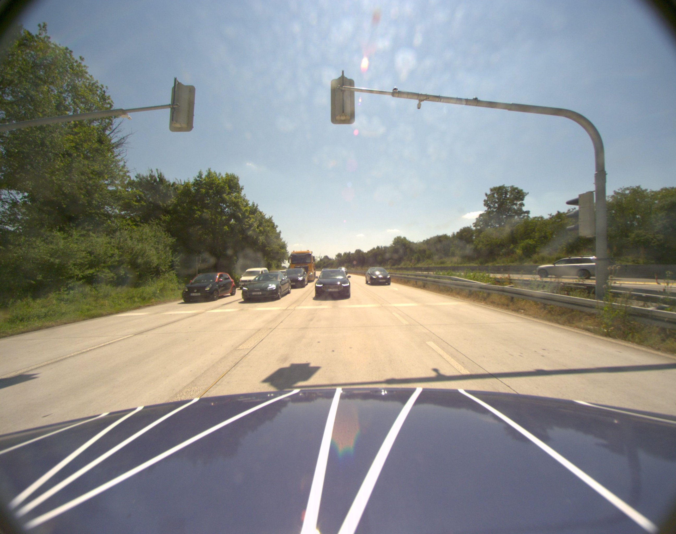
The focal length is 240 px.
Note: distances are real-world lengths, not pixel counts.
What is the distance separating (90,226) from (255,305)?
45.0ft

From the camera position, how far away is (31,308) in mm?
9367

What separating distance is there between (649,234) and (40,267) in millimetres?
37764

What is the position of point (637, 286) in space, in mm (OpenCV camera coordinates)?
(17193, 949, 13708)

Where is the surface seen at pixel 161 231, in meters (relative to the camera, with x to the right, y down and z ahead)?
(-15.28, -3.29, 20.37)

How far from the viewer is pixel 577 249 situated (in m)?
24.2

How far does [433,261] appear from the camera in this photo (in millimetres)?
50068

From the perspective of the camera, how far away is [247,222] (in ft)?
86.2

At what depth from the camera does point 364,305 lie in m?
10.3

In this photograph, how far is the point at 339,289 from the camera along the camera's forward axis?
11.4 m

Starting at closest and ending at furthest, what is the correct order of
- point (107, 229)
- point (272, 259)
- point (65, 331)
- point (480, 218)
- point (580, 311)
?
1. point (580, 311)
2. point (65, 331)
3. point (107, 229)
4. point (480, 218)
5. point (272, 259)

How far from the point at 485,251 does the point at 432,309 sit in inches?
1247

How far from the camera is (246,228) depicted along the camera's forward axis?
25083 millimetres

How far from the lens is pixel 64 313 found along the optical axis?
9902 mm

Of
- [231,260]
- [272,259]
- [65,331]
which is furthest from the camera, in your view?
[272,259]

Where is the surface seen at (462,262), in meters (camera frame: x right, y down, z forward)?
(20.82, -1.20, 40.28)

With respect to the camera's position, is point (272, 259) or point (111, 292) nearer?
point (111, 292)

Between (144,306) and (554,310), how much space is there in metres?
16.9

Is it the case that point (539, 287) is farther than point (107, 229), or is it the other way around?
point (107, 229)

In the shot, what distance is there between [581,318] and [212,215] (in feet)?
103

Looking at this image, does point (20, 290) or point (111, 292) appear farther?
point (111, 292)

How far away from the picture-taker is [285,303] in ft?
37.5

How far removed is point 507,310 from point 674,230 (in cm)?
2157
